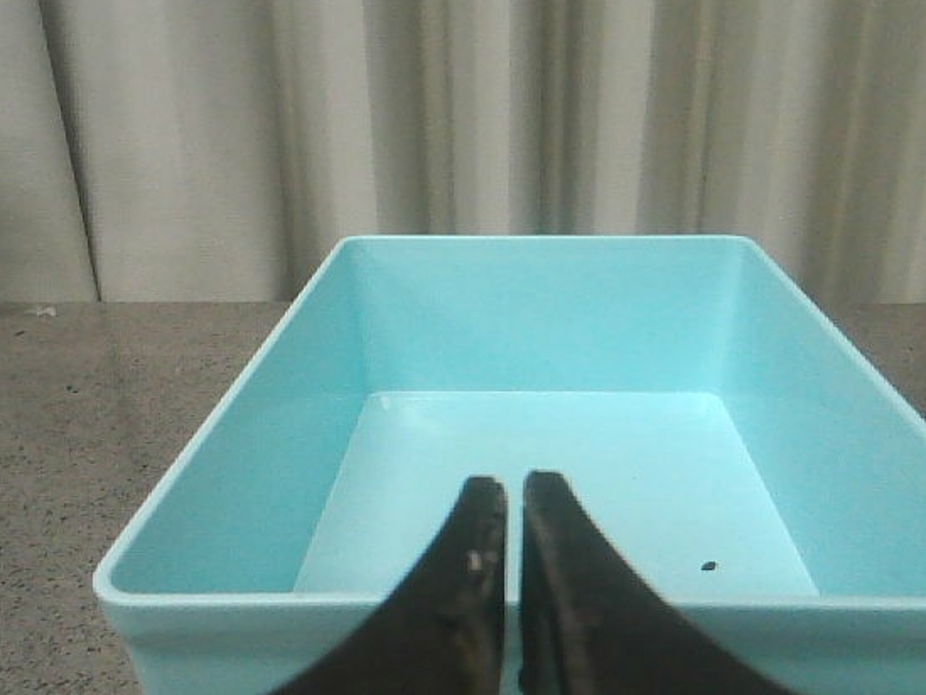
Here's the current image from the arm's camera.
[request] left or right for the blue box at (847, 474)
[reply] right
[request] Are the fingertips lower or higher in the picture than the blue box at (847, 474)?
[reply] lower
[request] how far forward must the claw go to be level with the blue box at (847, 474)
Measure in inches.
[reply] 7.1
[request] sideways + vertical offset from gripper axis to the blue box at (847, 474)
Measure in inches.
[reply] right by 5.2, down by 3.5
